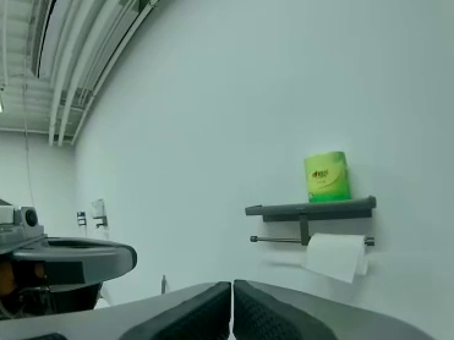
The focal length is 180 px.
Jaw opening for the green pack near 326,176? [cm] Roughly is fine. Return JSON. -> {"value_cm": 9}
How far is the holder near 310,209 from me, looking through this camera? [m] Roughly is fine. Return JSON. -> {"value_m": 0.36}
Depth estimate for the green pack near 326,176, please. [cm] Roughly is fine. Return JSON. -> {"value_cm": 35}
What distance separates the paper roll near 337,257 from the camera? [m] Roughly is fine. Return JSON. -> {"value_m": 0.32}
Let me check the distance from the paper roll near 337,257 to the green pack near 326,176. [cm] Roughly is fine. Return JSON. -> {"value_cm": 16}
